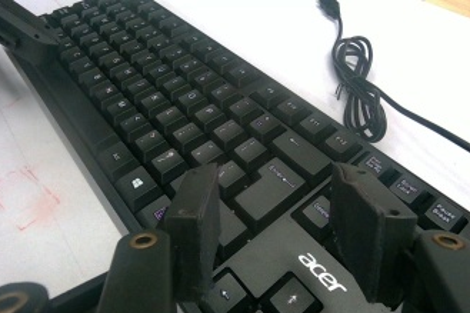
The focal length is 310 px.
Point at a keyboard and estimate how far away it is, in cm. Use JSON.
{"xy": [165, 107], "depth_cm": 19.3}
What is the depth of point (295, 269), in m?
0.132
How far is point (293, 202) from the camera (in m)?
0.152
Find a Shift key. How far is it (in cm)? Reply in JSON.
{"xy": [266, 199], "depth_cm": 14.9}
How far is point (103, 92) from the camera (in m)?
0.202
